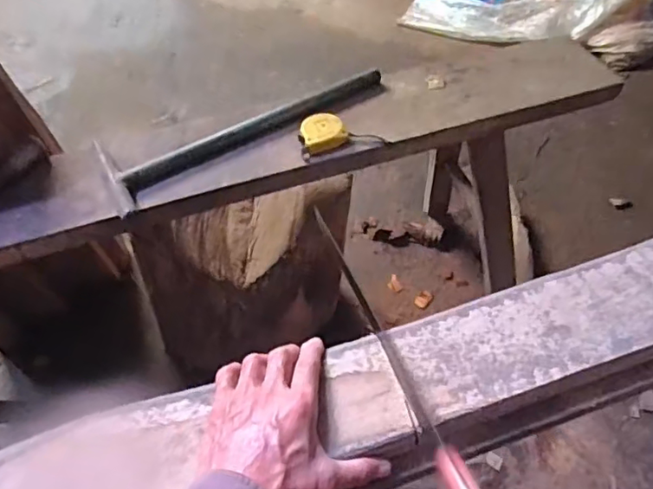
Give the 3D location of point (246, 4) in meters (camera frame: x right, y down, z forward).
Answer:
(-0.297, -0.891, 2.095)

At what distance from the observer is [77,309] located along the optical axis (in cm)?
120.8

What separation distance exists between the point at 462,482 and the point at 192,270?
556mm

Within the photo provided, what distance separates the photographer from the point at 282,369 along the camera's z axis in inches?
18.94

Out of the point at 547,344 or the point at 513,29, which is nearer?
the point at 547,344

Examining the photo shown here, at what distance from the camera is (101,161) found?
0.718 meters

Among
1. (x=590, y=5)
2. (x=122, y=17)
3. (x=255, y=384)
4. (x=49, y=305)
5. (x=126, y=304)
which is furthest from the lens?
(x=122, y=17)

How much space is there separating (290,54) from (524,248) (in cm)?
111.0

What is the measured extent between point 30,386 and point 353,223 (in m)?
0.771

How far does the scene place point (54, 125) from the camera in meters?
1.684

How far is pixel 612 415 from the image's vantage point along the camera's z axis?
1.010m

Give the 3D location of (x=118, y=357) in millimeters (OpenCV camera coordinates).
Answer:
(-474, 256, 1283)

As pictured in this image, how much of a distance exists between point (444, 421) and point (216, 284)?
1.634ft

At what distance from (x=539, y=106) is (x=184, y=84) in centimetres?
124.0

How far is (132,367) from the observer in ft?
4.292

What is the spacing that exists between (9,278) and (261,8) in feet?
4.650

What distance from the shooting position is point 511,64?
0.841 m

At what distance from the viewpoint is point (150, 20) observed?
2.052 m

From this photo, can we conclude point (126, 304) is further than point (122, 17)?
No

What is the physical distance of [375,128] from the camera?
0.772 m

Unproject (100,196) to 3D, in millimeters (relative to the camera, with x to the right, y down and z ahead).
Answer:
(-284, -60, 709)

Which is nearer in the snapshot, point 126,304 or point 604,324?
point 604,324

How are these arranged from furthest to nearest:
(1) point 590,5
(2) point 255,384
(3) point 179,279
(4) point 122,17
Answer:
(4) point 122,17 → (1) point 590,5 → (3) point 179,279 → (2) point 255,384
